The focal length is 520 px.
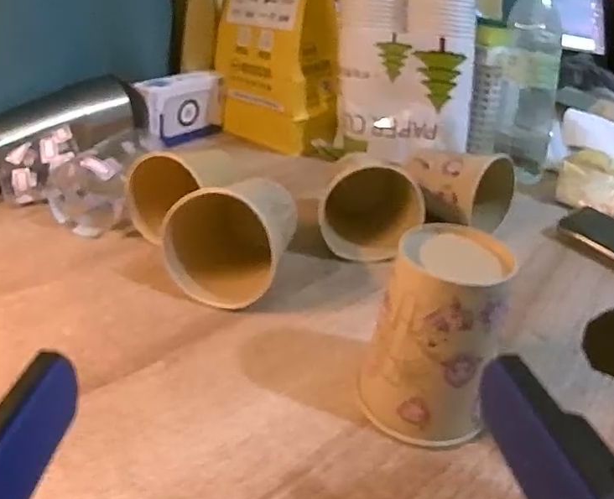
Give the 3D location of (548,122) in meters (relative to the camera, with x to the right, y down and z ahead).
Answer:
(0.267, -0.136, 0.507)

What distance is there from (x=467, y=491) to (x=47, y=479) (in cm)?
17.9

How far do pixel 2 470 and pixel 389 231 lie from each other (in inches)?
13.83

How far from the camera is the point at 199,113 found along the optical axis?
0.592 m

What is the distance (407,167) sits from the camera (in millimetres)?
434

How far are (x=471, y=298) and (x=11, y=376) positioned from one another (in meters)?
0.224

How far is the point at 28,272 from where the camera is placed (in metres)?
0.319

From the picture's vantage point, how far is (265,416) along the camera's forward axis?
234 mm

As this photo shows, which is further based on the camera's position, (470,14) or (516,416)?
(470,14)

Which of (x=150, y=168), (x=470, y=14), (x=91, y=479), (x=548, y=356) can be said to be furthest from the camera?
(x=470, y=14)

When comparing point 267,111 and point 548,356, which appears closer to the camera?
point 548,356

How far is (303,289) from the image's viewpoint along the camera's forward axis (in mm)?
336

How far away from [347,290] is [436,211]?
0.125 meters

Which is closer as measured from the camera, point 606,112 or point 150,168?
point 150,168

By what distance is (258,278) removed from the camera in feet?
1.043

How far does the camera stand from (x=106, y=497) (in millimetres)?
179

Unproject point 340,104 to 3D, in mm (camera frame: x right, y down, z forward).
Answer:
(38, -157, 542)

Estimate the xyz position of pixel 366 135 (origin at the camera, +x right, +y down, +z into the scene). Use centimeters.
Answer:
(6.4, -11.9, 52.8)

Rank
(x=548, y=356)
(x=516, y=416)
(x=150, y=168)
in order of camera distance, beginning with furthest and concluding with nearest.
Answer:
(x=150, y=168)
(x=548, y=356)
(x=516, y=416)

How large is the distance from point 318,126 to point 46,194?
0.304 metres

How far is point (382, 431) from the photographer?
231 millimetres

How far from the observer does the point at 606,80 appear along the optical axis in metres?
0.546

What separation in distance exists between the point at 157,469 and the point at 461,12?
0.471 meters
